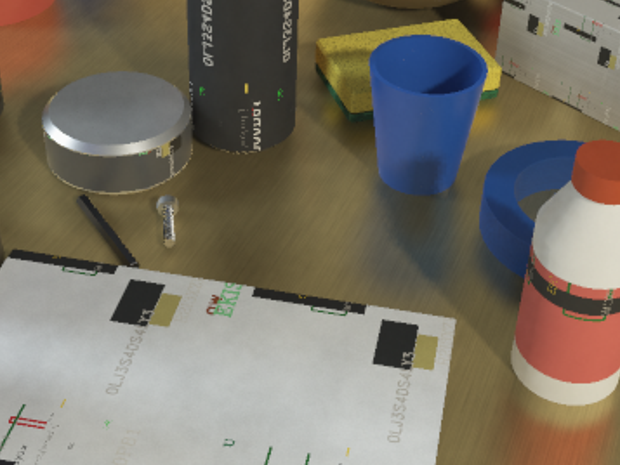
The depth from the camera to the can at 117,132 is 64.7 centimeters.
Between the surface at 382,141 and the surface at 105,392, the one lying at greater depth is the surface at 382,141.
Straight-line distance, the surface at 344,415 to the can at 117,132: 22.6 centimeters.
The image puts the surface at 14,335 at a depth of 55.1 centimeters.
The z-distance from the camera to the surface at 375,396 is 52.7 centimeters.
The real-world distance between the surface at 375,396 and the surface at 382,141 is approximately 17.9 centimeters.
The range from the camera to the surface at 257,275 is 61.2 centimeters.
